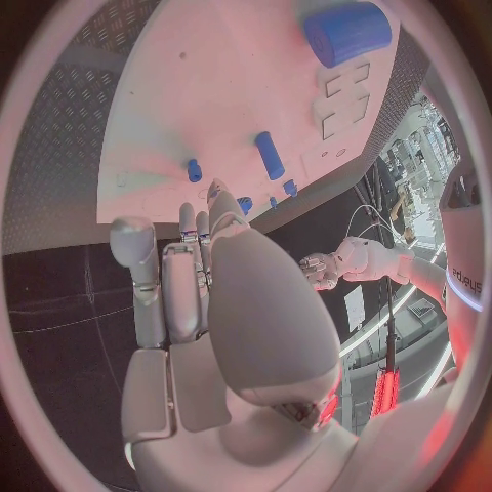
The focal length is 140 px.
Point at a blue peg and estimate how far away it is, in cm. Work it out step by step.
Pixel: (270, 156)
Edges: (260, 134), (278, 177)
Apparent span = √((278 - 260)² + (177 - 134)²) = 47 px
Real span ≈ 4.1 cm
Depth = focal length × real span / apparent span = 140 × 4.1 / 47 = 12.2 cm
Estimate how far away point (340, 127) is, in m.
0.12
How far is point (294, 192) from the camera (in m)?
0.27
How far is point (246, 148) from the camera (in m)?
0.14
